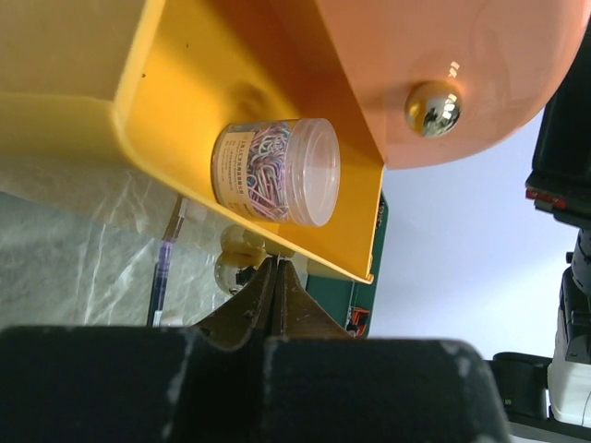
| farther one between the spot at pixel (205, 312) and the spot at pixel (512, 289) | The spot at pixel (512, 289) |
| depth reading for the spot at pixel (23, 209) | 20.3cm |
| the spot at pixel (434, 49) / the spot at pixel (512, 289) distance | 84.7cm |
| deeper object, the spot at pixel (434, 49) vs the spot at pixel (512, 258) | The spot at pixel (512, 258) |
